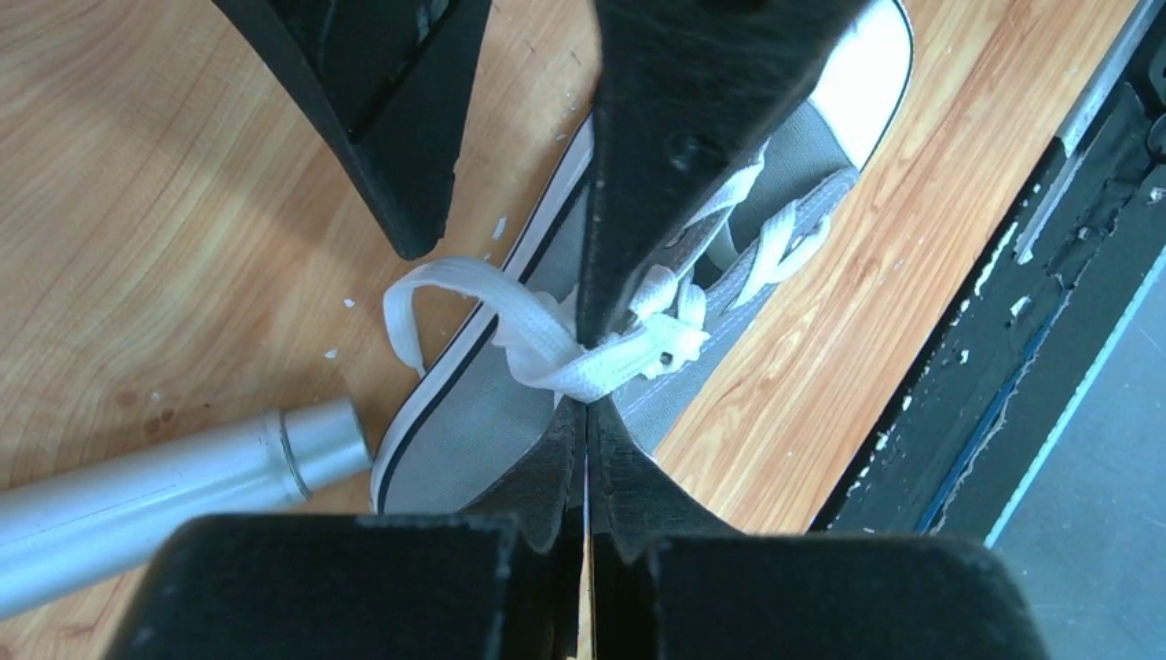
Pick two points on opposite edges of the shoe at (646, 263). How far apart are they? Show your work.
True size ≈ 23.2 cm
Opposite edges: (372, 494), (910, 42)
Apparent size = √((910 - 372)² + (494 - 42)²) = 703 px
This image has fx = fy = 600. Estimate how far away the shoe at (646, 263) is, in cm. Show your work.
Distance from the camera = focal length · true size / apparent size = 600 · 23.2 / 703 = 19.8 cm
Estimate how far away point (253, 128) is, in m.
0.174
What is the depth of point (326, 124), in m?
0.108
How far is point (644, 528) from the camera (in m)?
0.073
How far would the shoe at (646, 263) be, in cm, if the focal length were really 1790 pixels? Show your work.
Distance from the camera = focal length · true size / apparent size = 1790 · 23.2 / 703 = 59.1 cm
